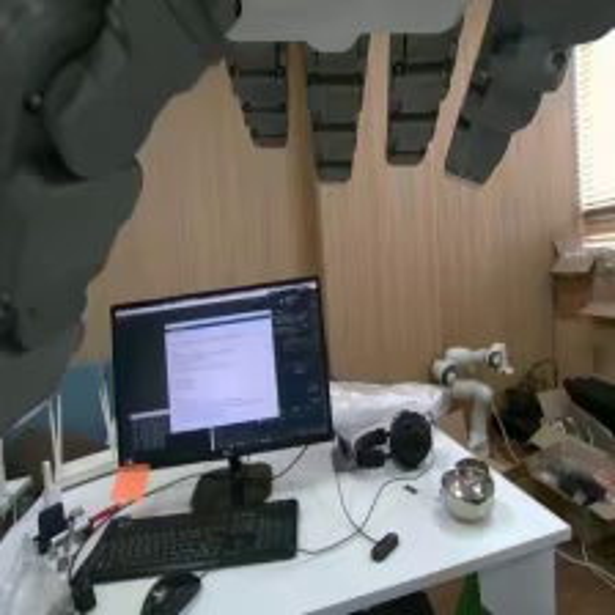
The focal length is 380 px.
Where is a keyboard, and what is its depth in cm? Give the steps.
Location: (130, 547)
Opposite edges: (92, 553), (296, 527)
Size in the image = √((296 − 92)² + (553 − 527)²) = 206 px
Actual size ≈ 43.5 cm
Distance = focal length × actual size / size in the image = 380 × 43.5 / 206 = 80.2 cm
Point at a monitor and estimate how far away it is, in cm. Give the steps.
Location: (221, 374)
Opposite edges: (116, 387), (326, 361)
Size in the image = √((326 − 116)² + (387 − 361)²) = 212 px
Actual size ≈ 53.8 cm
Distance = focal length × actual size / size in the image = 380 × 53.8 / 212 = 96.4 cm
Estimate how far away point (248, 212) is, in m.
2.652
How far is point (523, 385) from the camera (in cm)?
304.1
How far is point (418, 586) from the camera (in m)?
0.670
